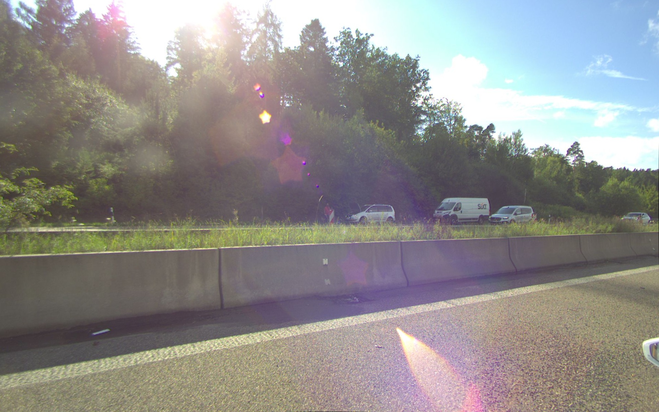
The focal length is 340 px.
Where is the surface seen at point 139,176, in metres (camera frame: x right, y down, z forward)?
(-13.56, -2.16, 23.79)

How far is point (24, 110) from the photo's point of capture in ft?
72.5

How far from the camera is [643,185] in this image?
73809 mm

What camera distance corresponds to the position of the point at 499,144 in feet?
246

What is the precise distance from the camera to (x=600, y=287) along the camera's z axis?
21.5ft

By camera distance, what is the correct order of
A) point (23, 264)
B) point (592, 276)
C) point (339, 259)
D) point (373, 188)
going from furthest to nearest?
point (373, 188)
point (592, 276)
point (339, 259)
point (23, 264)

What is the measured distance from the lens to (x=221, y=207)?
2607cm

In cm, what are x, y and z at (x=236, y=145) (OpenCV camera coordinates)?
(-772, -492, 2747)

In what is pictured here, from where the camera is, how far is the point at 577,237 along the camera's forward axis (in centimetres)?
1029

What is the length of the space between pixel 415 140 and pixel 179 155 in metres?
52.0

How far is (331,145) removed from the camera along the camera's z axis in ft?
98.8

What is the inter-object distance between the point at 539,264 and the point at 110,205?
2147 cm

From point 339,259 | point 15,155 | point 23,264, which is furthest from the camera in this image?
point 15,155

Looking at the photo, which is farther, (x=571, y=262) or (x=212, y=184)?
(x=212, y=184)

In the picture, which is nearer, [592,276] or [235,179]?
[592,276]

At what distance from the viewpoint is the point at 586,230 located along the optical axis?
10670mm

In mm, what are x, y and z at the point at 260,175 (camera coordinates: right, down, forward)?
(-6042, -2718, 28644)

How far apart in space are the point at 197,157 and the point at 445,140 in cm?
2650

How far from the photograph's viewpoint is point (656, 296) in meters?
5.66

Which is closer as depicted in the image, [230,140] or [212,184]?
[212,184]

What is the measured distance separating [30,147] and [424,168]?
3363 cm

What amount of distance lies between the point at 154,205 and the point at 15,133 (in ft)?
27.6

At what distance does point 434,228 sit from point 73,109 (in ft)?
126
